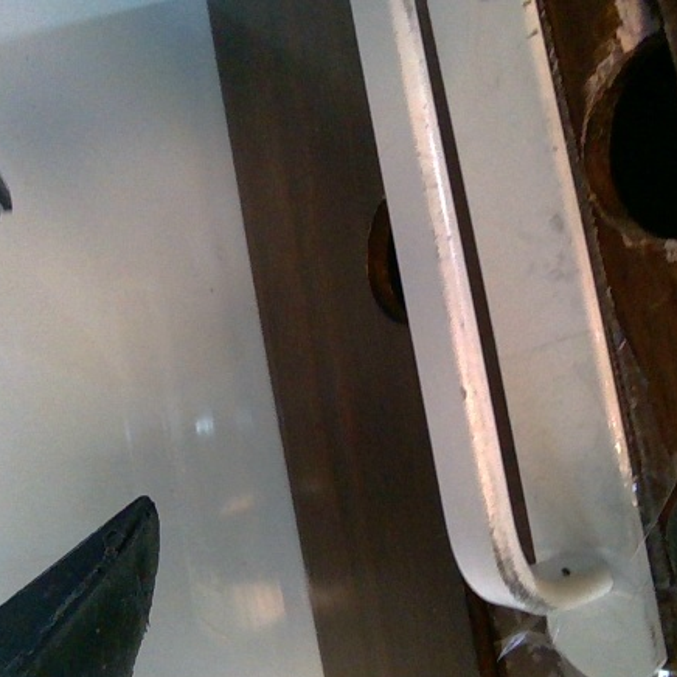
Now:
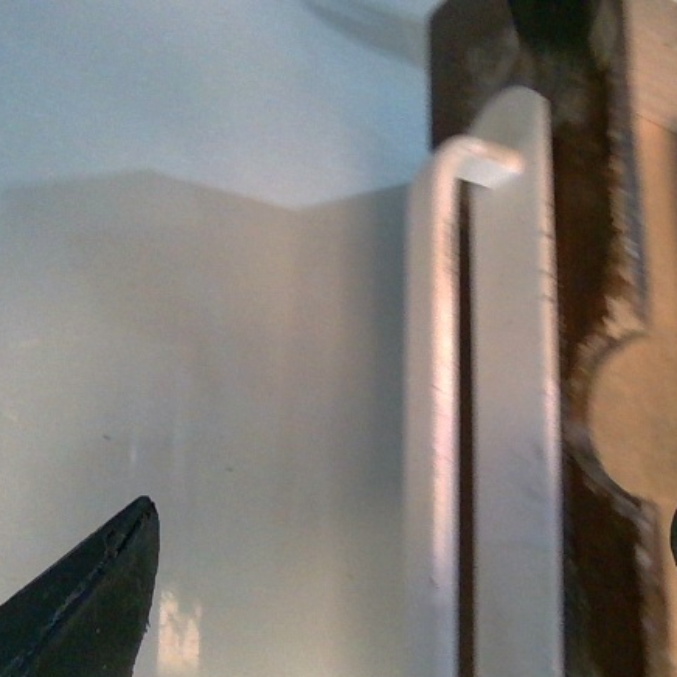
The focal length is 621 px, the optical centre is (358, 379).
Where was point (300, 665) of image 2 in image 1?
hidden
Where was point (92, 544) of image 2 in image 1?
on the gripper
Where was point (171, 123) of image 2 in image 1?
out of view
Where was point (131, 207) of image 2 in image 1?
out of view
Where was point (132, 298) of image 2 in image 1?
out of view
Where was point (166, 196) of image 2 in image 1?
out of view
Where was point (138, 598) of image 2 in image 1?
on the gripper
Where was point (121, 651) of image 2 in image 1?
on the gripper
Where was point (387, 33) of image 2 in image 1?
out of view
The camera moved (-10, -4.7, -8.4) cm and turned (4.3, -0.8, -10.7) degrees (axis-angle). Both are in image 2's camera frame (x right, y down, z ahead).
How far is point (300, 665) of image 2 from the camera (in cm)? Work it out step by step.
Same point in image 1: hidden, so can't triangulate
Estimated depth ≈ 29.8 cm
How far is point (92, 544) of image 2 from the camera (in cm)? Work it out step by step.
Same point in image 1: it moves with the camera, so can't triangulate
Estimated depth ≈ 8.6 cm
